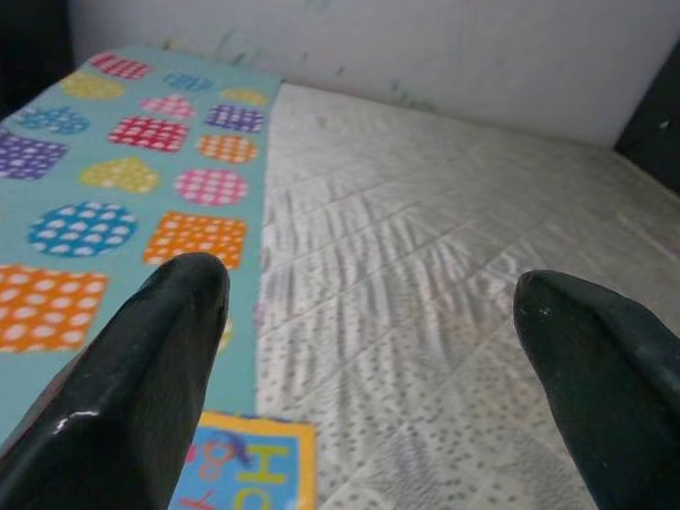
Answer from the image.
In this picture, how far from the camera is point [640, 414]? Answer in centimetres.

6.4 cm.

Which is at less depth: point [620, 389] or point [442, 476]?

Point [620, 389].

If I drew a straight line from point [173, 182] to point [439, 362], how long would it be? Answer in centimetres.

54.1 cm.

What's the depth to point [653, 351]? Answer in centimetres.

6.6 cm.

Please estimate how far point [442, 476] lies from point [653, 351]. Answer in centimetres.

44.2 cm.

